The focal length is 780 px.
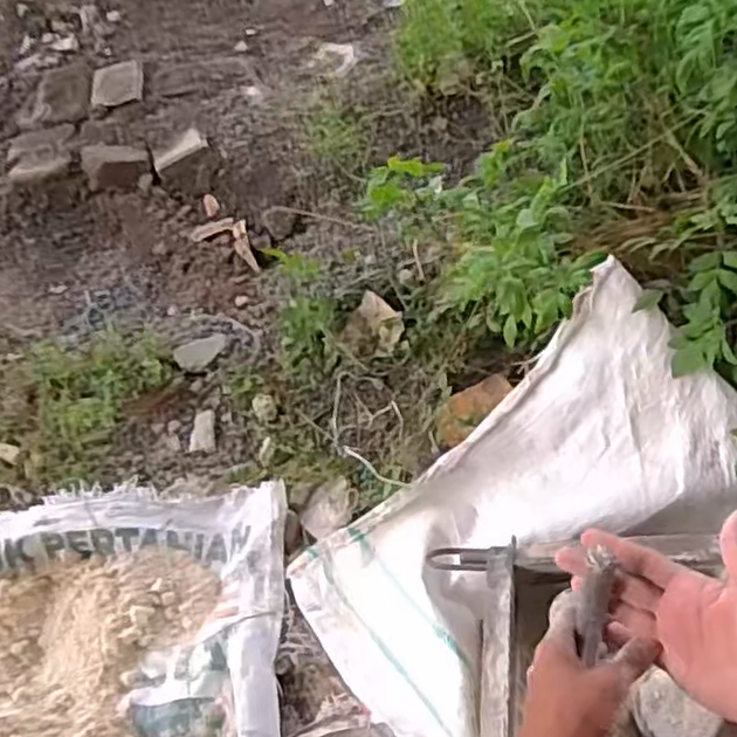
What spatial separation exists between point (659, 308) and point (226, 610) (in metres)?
0.583

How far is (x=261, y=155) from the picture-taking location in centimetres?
141.3

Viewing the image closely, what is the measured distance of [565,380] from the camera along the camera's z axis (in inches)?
32.80

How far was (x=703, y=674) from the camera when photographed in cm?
44.3

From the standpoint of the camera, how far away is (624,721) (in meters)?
0.655

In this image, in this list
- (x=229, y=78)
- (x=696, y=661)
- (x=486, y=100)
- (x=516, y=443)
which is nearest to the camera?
(x=696, y=661)

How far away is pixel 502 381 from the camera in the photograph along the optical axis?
1004 millimetres

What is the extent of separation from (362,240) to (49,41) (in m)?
1.058

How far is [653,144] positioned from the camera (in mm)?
960

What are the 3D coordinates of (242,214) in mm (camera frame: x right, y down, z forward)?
(-202, -251, 1353)

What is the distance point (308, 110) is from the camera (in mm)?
1444

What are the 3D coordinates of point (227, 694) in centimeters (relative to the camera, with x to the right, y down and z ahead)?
(-14.7, 34.6, 81.9)

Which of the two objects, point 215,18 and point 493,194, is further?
point 215,18

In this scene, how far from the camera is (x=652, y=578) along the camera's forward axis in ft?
1.558

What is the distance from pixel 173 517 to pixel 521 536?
0.431m

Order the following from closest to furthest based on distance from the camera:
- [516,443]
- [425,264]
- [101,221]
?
[516,443], [425,264], [101,221]

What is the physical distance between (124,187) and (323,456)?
28.53 inches

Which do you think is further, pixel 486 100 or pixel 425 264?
pixel 486 100

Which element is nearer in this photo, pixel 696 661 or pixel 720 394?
pixel 696 661

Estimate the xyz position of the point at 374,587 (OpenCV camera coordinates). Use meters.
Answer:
(0.009, 0.244, 0.848)

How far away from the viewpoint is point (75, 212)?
1.467 m

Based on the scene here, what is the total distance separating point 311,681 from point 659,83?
2.655 feet

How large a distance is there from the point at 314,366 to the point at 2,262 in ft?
2.097
